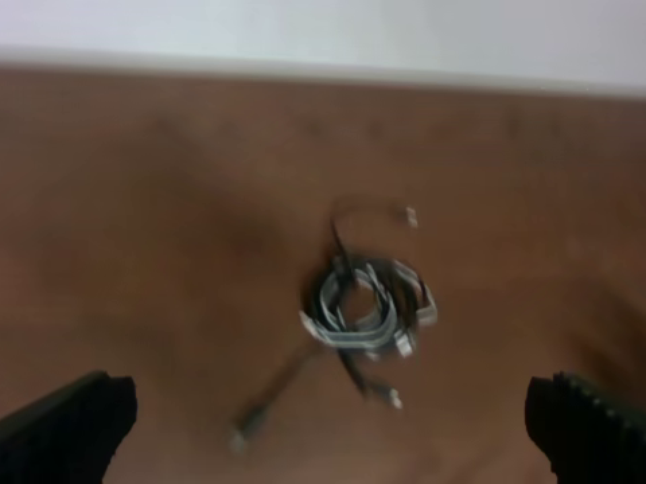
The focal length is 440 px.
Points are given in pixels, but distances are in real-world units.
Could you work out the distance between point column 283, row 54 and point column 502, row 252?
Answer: ~40.1 centimeters
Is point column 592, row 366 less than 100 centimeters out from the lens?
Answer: yes
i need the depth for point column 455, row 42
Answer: 63.4 centimeters from the camera.
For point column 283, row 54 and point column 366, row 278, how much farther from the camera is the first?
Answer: 8.8 centimeters farther.
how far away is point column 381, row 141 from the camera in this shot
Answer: It's 61.6 centimeters away.
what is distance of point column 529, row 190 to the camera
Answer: Around 63.5 centimeters.
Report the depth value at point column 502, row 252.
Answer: 57.6 centimeters from the camera.
